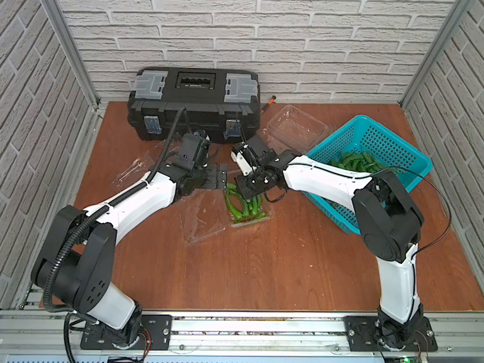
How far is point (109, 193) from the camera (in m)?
0.984
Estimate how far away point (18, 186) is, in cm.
83.5
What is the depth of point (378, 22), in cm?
102.6
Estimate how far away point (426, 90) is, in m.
1.157
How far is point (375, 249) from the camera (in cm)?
54.6
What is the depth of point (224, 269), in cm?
85.2
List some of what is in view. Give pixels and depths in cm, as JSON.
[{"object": "black plastic toolbox", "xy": [165, 101], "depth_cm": 98.8}, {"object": "aluminium front rail", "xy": [194, 334], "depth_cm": 76.7}]
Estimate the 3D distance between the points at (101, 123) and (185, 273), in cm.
61.9
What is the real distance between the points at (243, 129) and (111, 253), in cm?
61.0
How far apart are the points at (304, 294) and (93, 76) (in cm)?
99.2
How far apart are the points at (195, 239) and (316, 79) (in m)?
0.712
